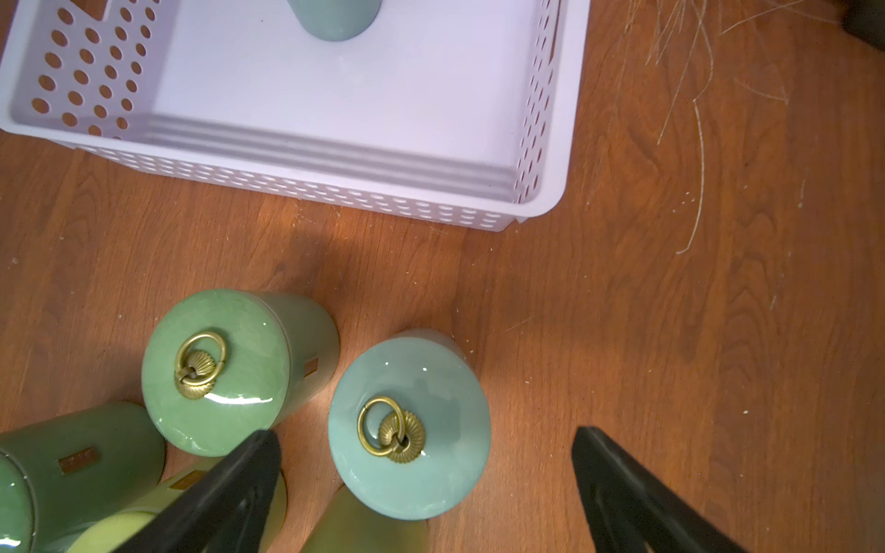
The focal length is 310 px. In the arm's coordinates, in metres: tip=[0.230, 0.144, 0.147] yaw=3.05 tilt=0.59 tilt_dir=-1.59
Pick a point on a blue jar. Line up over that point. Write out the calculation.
Blue jar: pixel (410, 426)
Spot straight below the gripper: (436, 404)
Error right in the image ≈ -0.011 m
Error up in the image ≈ -0.007 m
Image right, in the arm's axes = (cos(yaw), sin(yaw)) = (cos(3.05), sin(3.05)) = (-0.996, 0.091)
Image up, in the arm's axes = (-sin(yaw), cos(yaw)) = (-0.091, -0.996)
Move = error right × image right + error up × image up = -0.011 × (-0.996, 0.091) + (-0.007) × (-0.091, -0.996) = (0.012, 0.006) m
Goal = tip + move = (0.230, 0.144) + (0.012, 0.006) = (0.242, 0.150) m
Distance to move = √(0.012² + 0.006²) = 0.013 m
Lined up already (within 0.02 m)? 0.013 < 0.02, so yes
